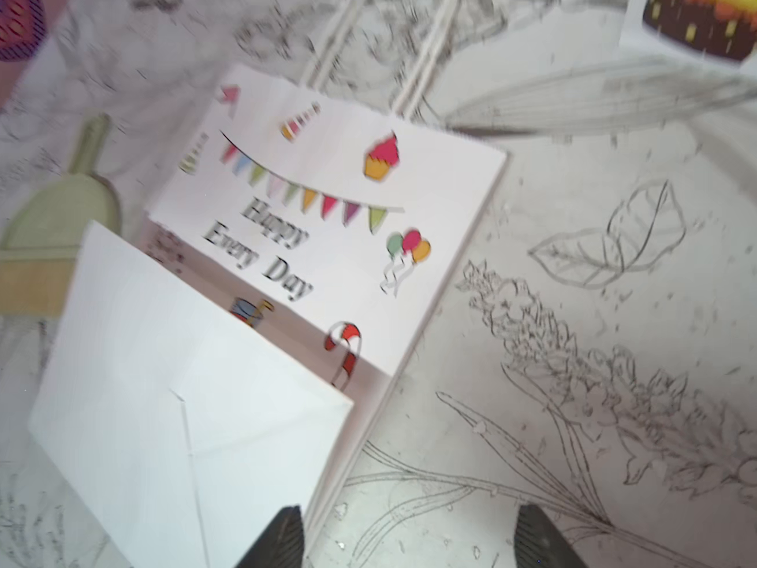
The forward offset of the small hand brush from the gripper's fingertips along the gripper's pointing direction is 0.216 metres.
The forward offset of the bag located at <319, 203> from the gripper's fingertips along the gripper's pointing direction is 0.169 metres.
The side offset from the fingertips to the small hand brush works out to 0.281 metres to the left.
